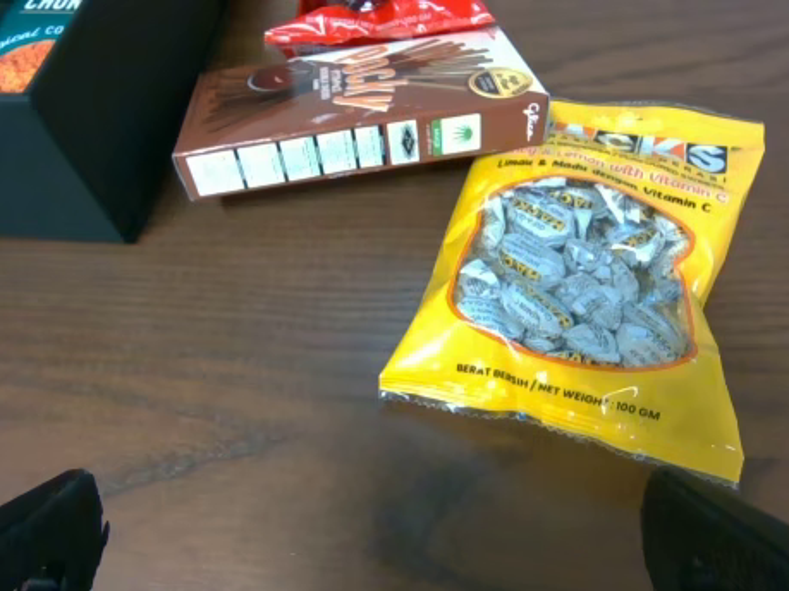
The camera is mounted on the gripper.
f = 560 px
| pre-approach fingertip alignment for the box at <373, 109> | right 0.3 centimetres; up 5.1 centimetres |
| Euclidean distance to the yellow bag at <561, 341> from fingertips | 10.7 centimetres |
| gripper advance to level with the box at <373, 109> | 15.7 centimetres |
